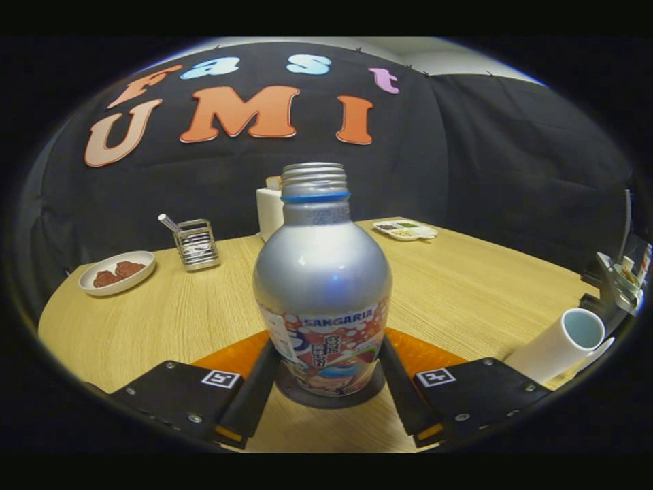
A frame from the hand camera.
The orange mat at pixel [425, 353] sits 3.5 in from the camera.
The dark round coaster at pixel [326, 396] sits 4.5 in from the camera.
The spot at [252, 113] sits 17.2 in from the camera.
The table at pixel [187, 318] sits 7.8 in from the camera.
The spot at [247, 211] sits 21.2 in from the camera.
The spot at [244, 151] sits 18.7 in from the camera.
